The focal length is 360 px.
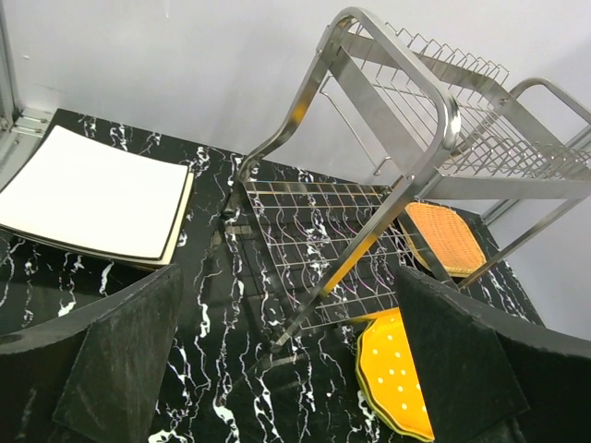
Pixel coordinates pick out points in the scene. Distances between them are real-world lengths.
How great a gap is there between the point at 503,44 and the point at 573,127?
1.159ft

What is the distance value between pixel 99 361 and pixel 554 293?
3.467 ft

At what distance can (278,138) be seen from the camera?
484 mm

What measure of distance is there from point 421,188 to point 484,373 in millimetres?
247

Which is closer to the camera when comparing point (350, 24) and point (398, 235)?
point (350, 24)

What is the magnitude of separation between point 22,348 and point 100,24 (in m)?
0.661

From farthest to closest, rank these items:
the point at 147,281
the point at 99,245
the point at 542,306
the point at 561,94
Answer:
the point at 542,306 > the point at 561,94 > the point at 99,245 > the point at 147,281

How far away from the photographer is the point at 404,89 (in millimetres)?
719

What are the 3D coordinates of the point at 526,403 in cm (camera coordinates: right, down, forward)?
(4.3, 3.4, 6.7)

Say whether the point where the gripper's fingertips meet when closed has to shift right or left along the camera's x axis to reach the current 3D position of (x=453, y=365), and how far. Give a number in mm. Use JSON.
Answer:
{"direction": "right", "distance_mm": 44}

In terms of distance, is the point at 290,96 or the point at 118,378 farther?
the point at 290,96

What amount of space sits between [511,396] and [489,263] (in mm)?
636

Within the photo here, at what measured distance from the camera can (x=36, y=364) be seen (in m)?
0.062

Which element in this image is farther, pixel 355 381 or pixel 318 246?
pixel 318 246

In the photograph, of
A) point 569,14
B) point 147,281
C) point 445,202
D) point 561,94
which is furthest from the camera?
point 445,202

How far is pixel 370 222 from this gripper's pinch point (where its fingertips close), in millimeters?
211

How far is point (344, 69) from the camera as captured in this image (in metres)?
0.391

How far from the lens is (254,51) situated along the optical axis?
2.051 ft

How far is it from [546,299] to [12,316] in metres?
1.075

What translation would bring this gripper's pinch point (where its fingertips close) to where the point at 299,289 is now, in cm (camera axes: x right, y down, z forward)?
(0.7, 9.3, 48.1)

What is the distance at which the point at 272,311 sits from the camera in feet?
1.907

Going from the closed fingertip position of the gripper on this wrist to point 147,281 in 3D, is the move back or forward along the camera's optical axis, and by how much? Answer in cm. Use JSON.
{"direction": "back", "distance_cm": 3.3}

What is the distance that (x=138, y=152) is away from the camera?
677 millimetres

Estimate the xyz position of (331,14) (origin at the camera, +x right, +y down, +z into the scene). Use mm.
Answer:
(58, -350, 592)

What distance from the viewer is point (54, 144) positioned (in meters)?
0.543

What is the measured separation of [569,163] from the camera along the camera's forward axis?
1.686ft

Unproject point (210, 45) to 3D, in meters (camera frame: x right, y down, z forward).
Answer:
(-0.148, -0.306, 0.609)
